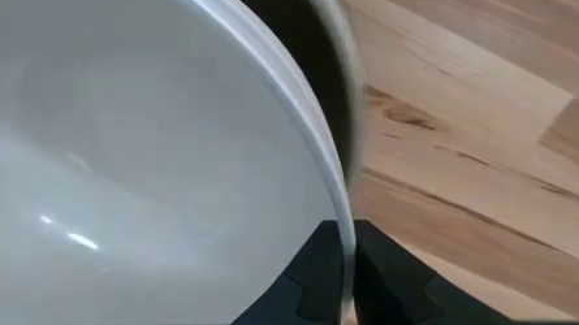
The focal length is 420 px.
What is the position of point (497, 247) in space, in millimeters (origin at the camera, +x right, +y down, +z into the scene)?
(138, 56, 271)

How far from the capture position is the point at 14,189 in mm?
154

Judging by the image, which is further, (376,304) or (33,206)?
(33,206)

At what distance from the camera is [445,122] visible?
236mm

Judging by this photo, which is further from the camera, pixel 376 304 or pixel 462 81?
pixel 462 81

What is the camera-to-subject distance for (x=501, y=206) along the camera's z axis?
25.6cm

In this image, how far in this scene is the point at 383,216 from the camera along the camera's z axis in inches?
10.80

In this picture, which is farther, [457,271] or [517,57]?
[457,271]

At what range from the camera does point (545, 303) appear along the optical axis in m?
0.288

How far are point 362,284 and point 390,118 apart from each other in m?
0.169

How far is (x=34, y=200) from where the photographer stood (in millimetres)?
156

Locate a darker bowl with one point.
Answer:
(322, 38)

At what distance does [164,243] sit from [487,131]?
183 mm

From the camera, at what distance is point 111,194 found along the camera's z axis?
158mm

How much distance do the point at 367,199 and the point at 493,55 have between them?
11.2cm

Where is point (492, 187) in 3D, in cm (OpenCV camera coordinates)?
(12.4, 1.5, 25.1)

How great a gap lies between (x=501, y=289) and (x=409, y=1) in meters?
0.207

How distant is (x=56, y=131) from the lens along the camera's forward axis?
15.0cm
